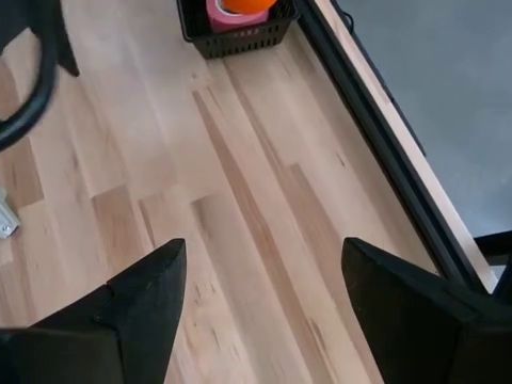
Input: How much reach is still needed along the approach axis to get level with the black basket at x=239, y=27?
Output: 10.6in
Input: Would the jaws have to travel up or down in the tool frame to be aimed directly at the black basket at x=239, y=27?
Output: up
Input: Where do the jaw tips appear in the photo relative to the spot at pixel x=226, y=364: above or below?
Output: above
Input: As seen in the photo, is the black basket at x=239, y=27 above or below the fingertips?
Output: above
